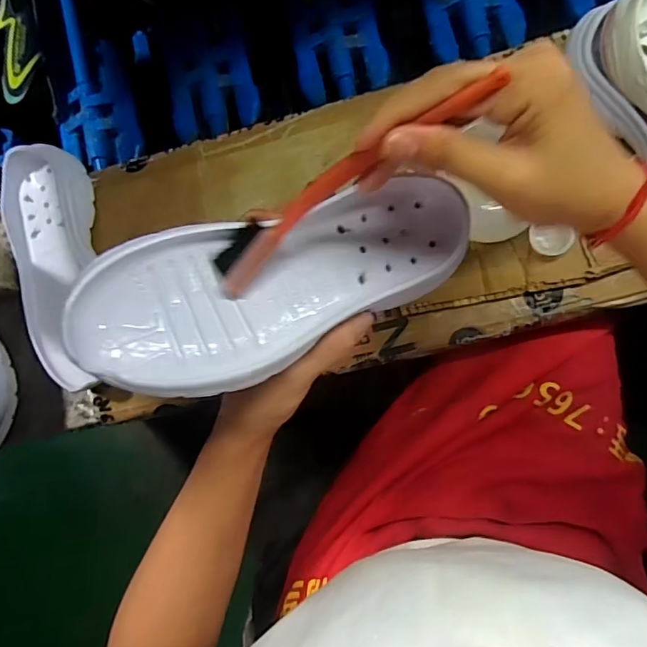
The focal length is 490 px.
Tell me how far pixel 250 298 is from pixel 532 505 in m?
0.30

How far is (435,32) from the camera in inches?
20.05

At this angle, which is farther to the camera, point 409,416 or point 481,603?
point 409,416

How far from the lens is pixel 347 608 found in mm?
247

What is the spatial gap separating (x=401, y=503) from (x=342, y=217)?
25.4cm

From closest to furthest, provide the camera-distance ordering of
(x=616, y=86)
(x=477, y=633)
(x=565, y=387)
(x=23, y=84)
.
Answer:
(x=477, y=633)
(x=616, y=86)
(x=565, y=387)
(x=23, y=84)

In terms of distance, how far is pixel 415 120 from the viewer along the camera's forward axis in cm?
21.5

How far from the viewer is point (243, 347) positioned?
0.897ft

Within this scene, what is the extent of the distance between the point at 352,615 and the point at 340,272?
0.602 ft

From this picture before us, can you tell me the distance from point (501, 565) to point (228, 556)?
0.19 meters

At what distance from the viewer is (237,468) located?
0.33 metres

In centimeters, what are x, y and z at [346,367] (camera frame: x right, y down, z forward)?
(2.2, 4.1, 45.5)

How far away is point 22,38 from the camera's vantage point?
555 millimetres

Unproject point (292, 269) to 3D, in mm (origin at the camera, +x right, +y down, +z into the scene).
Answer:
(-17, -31, 286)

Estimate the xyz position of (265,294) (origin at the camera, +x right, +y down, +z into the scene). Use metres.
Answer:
(-0.032, -0.016, 0.284)

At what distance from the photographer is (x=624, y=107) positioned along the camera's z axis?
0.39 metres

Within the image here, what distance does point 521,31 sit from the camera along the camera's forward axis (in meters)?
0.50

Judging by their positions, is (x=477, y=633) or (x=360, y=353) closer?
(x=477, y=633)

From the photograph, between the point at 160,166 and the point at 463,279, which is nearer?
the point at 463,279

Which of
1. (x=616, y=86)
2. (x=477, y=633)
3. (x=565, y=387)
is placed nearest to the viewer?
(x=477, y=633)

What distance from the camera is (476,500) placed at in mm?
400

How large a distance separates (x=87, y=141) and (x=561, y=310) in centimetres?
52.2

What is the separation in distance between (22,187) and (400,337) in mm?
391
